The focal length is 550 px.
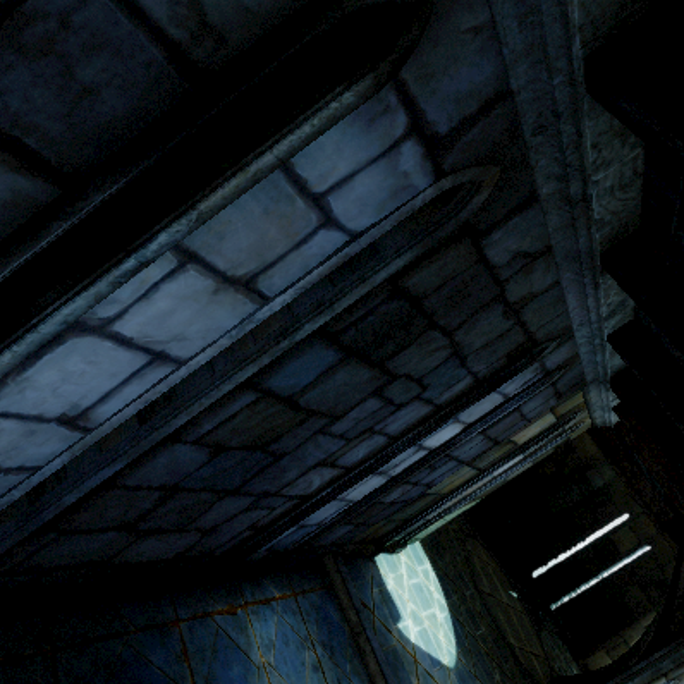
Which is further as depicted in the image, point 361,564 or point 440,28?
point 361,564

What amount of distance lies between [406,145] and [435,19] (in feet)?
1.52

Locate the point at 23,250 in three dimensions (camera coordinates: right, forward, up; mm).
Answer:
(-901, 1631, 271)

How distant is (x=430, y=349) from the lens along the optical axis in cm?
355

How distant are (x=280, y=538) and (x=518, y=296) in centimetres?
348

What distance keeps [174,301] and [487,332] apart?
90.9 inches

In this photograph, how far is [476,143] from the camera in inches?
81.9

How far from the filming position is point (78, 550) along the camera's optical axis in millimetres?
3606

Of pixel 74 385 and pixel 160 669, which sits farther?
pixel 160 669

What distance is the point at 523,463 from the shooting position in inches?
349

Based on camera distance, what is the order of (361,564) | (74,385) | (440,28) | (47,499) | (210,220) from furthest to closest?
(361,564) > (47,499) > (74,385) > (210,220) > (440,28)

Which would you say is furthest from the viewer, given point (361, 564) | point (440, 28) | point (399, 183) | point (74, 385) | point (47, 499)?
point (361, 564)

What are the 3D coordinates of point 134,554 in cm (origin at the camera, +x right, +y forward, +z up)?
(-139, 411, -142)

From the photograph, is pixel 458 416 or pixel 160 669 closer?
pixel 160 669

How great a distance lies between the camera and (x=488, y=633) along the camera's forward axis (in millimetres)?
11006

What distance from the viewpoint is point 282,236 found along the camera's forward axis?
6.78ft

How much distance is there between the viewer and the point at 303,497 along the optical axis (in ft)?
15.9

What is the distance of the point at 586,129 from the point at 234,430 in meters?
2.37

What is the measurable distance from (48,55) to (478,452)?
6230 mm

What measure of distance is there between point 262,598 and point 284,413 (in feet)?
10.7

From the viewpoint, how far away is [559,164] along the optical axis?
7.76 feet

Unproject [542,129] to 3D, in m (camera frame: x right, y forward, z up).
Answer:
(0.84, 2.15, 0.89)

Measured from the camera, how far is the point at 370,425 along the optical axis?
4.19 metres
